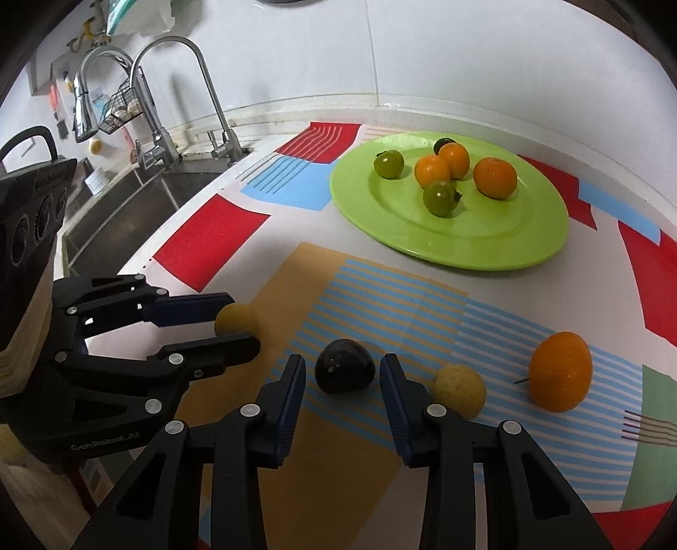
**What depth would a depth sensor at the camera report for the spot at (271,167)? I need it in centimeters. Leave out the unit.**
27.6

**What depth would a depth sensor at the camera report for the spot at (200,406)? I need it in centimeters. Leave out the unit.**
12.9

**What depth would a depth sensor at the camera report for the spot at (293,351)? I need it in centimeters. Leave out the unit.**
14.5

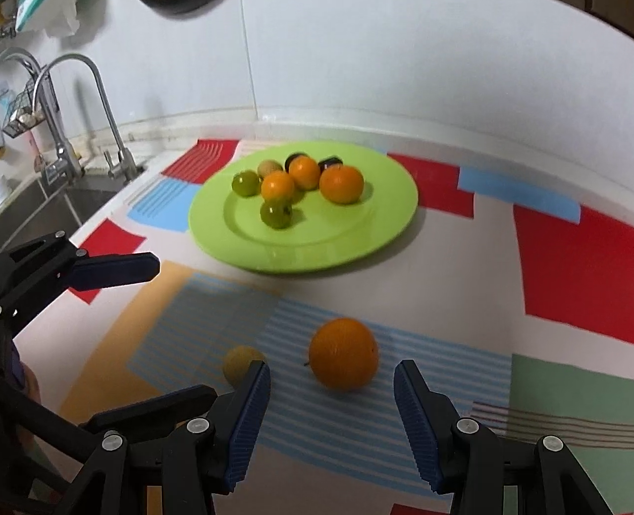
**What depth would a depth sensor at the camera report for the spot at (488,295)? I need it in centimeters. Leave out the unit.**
20.5

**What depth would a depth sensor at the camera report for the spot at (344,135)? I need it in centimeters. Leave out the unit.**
35.5

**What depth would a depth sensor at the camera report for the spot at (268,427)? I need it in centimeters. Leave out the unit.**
15.2

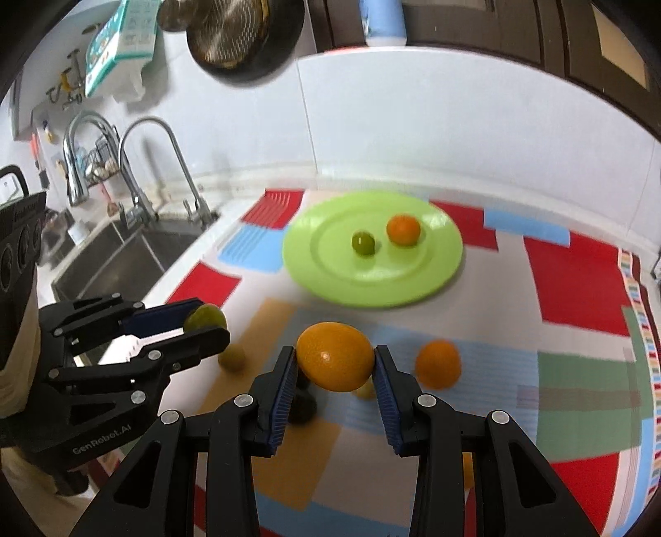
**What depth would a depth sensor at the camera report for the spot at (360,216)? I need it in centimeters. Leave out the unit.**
35.5

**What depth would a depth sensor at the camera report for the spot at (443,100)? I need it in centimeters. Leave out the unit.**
24.8

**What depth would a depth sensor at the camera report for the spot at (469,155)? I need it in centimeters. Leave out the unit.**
29.1

